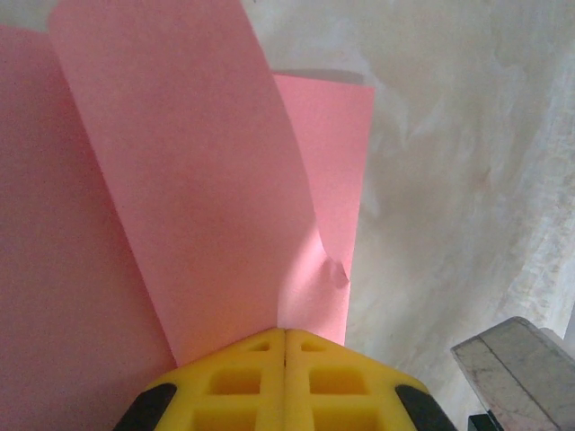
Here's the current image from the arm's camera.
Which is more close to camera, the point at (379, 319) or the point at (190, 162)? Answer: the point at (190, 162)
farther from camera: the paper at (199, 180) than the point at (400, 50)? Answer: no
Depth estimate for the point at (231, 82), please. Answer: about 6.7 cm
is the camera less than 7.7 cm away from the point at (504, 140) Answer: no
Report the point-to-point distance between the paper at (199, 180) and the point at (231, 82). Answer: about 2.0 cm
